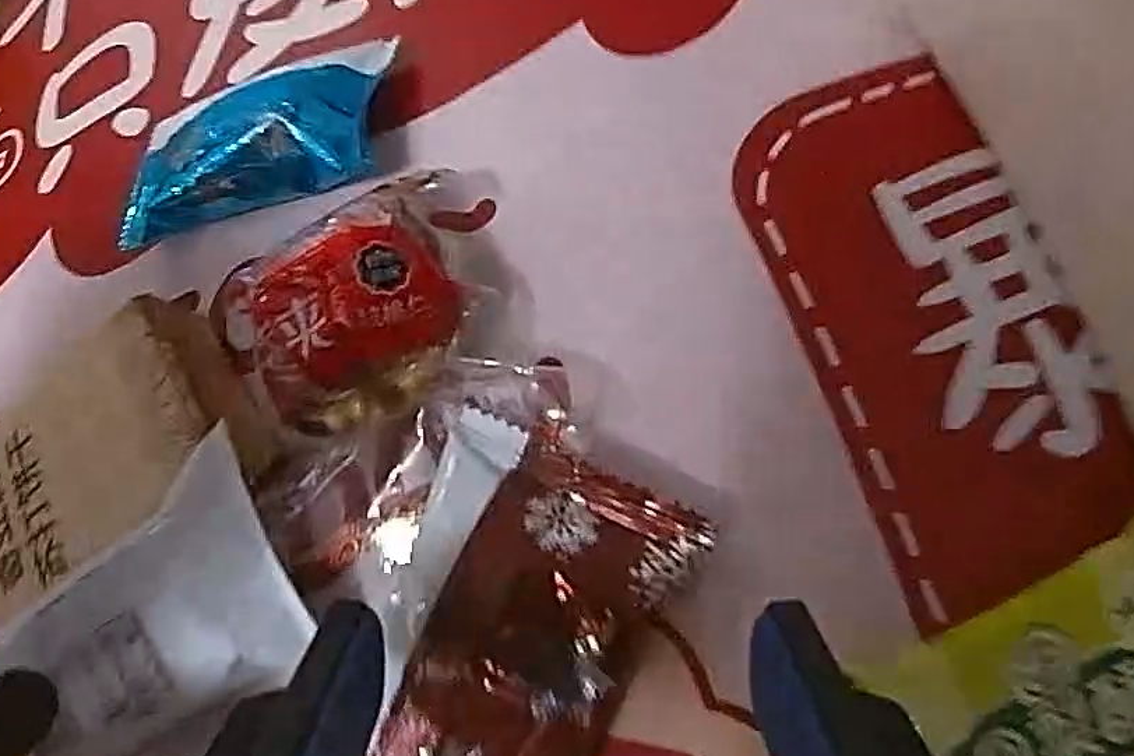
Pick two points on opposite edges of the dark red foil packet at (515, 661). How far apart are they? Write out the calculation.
Physical size ≈ 3.6 cm
Edges: (431, 616), (612, 713)
Apparent size = √((612 - 431)² + (713 - 616)²) = 205 px
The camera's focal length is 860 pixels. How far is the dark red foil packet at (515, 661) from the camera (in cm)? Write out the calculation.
Depth = focal length · physical size / apparent size = 860 · 3.6 / 205 = 15.1 cm
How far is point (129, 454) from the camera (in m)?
0.180
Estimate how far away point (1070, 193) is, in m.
0.133
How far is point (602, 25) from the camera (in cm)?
20.6
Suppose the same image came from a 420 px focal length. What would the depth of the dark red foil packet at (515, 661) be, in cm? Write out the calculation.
Depth = focal length · physical size / apparent size = 420 · 3.6 / 205 = 7.4 cm
